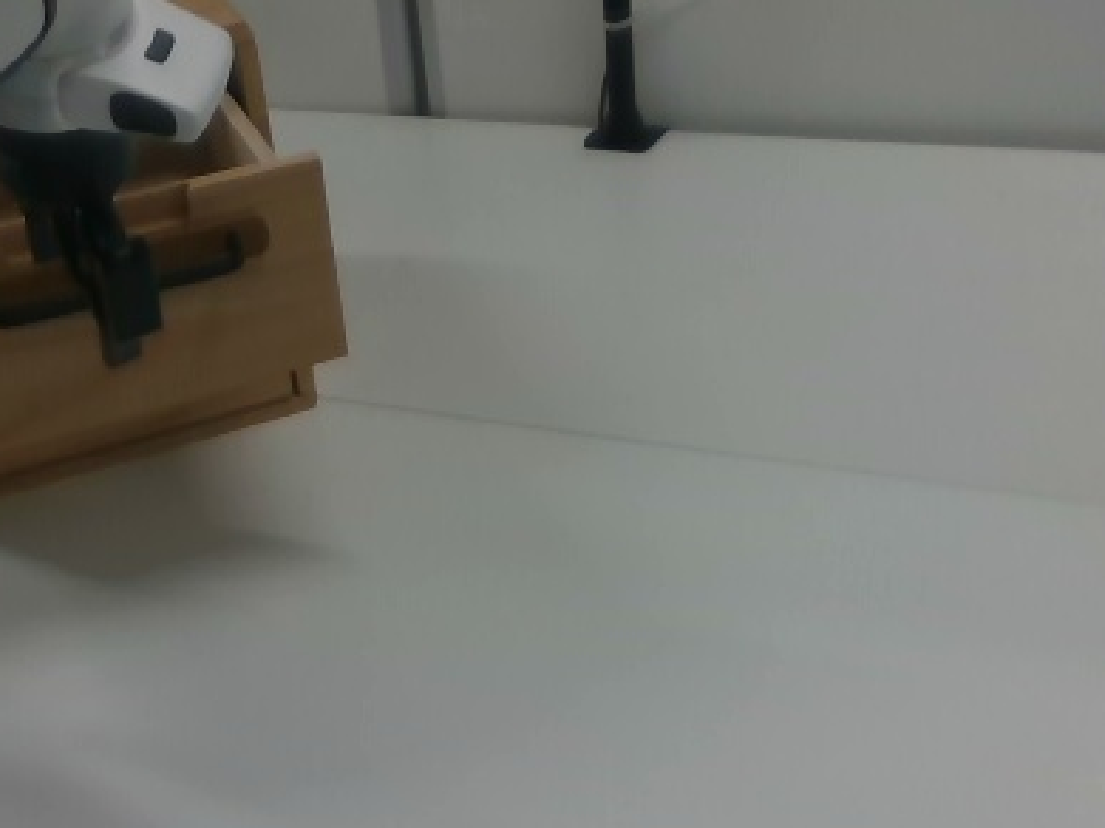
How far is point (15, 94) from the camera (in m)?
0.81
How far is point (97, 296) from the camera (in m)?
0.92
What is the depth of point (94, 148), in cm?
85.4
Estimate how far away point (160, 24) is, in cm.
82.8
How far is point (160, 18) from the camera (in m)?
0.83
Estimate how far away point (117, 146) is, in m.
0.86
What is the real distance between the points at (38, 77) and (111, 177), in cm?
8.5
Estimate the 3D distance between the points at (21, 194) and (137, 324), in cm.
9.1
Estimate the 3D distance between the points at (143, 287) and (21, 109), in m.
0.12
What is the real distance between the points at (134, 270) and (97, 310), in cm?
4.8
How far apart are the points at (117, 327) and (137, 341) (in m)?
0.04
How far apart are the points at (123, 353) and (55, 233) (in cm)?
7.9
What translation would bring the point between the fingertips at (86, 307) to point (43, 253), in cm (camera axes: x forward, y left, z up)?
1.4, 2.7, 3.3
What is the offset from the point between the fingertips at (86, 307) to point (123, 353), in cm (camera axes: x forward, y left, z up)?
-4.3, -2.8, -3.0
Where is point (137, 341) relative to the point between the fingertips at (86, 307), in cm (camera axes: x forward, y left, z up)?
-4.3, -3.5, -2.3
